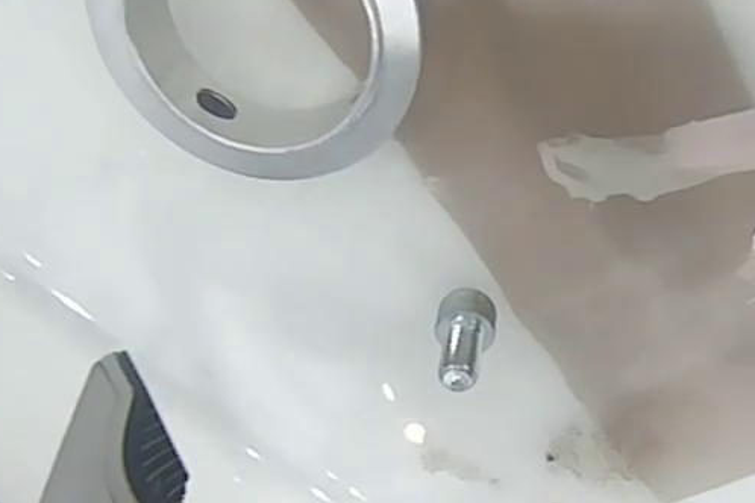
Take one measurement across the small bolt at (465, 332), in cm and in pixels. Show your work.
Real span ≈ 2.2 cm
Edges: (465, 288), (465, 391)
Apparent span = 391 - 288 = 103 px
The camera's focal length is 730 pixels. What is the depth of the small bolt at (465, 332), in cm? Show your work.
Depth = focal length * real span / apparent span = 730 * 2.2 / 103 = 15.6 cm
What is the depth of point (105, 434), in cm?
10.1
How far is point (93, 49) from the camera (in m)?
0.12
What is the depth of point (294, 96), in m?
0.13
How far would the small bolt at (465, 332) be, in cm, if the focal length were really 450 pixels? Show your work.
Depth = focal length * real span / apparent span = 450 * 2.2 / 103 = 9.6 cm
